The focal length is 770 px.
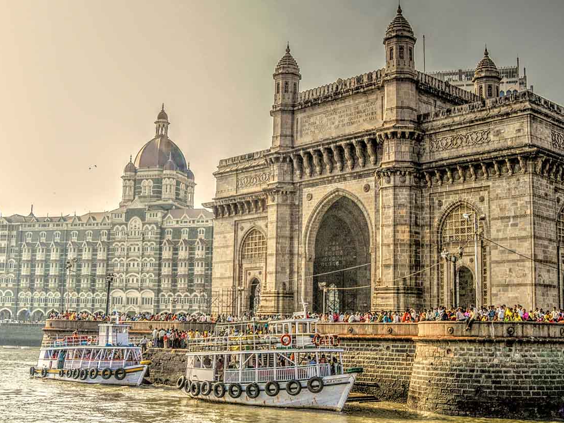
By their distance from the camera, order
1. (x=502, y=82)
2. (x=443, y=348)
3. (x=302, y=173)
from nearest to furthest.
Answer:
(x=443, y=348) < (x=302, y=173) < (x=502, y=82)

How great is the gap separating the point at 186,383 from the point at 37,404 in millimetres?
6434

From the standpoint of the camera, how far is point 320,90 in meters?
44.3

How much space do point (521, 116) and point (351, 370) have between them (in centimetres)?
1409

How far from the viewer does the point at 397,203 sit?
3842cm

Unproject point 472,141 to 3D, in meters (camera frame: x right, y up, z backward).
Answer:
(9.19, 3.37, -36.90)

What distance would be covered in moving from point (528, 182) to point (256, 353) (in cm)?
1440

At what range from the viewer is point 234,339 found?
3319cm

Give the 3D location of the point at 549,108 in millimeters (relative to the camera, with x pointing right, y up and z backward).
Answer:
(12738, 4925, -36395)

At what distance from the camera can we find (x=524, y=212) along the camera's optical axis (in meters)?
34.5

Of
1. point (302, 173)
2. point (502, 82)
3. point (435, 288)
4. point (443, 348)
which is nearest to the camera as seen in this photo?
point (443, 348)

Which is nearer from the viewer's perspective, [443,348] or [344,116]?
[443,348]

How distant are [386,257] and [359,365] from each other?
22.0 feet

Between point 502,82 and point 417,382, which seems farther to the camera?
point 502,82

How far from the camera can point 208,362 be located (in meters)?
34.8

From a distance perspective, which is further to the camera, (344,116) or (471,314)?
(344,116)

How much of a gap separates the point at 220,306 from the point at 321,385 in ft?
71.6

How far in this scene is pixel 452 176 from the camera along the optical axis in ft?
124

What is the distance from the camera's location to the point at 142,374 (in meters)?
40.5

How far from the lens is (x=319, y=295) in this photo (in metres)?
44.9

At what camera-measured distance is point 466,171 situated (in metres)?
37.1

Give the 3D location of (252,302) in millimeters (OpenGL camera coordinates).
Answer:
(-1890, -5882, -49880)

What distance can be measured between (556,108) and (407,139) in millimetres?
7326
